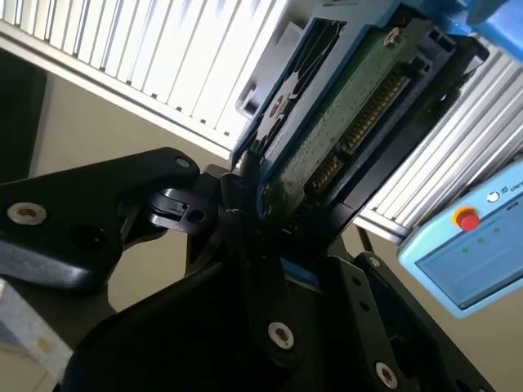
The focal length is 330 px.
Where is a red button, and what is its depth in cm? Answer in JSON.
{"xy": [467, 220], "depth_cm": 48.0}
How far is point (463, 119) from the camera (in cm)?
46.5
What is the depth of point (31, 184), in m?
0.074
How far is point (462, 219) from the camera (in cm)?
48.4
